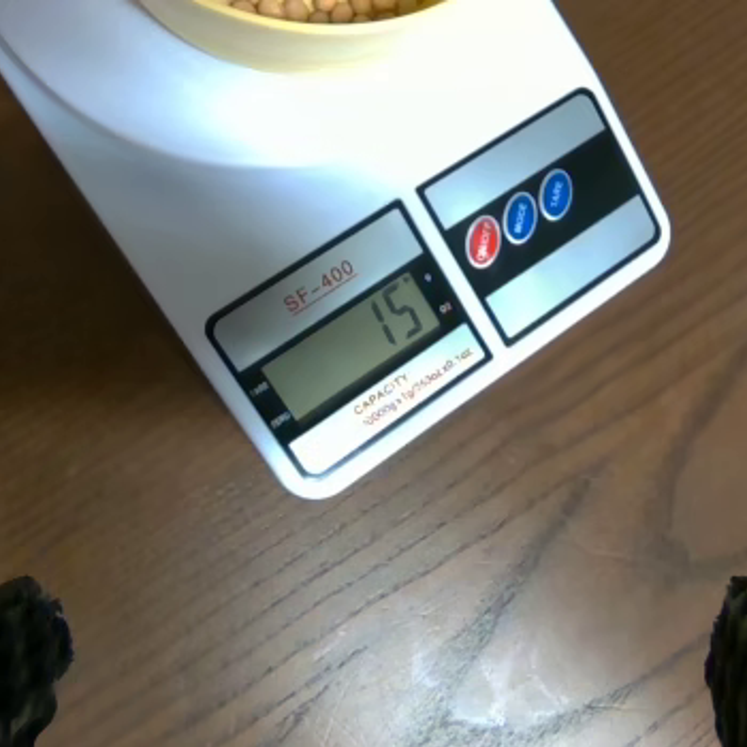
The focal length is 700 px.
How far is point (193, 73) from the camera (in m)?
0.17
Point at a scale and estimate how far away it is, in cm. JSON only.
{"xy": [376, 216], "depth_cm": 20.1}
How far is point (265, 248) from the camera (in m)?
0.19
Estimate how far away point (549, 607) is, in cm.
23.1
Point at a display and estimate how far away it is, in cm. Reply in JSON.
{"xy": [385, 321], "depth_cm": 20.3}
